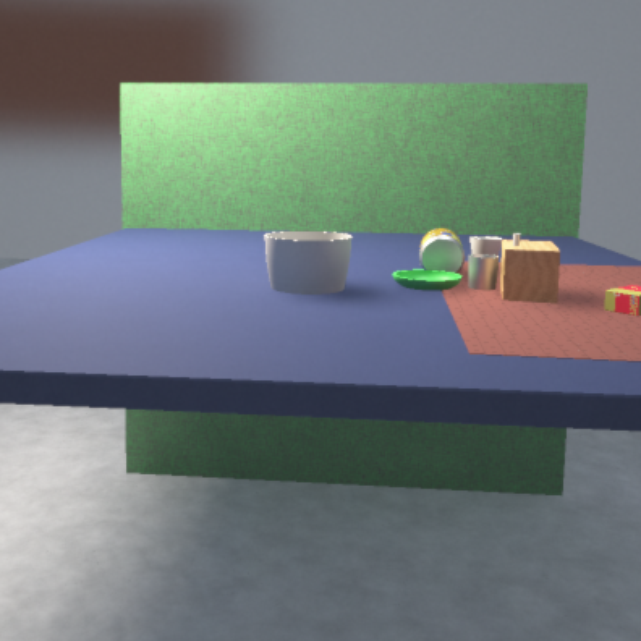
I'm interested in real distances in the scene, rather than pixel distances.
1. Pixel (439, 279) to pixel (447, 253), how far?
Roughly 44 mm.
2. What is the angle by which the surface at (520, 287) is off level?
Roughly 90 deg.
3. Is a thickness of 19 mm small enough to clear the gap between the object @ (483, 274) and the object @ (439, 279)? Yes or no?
No.
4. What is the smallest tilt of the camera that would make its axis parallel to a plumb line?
Roughly 77 deg.
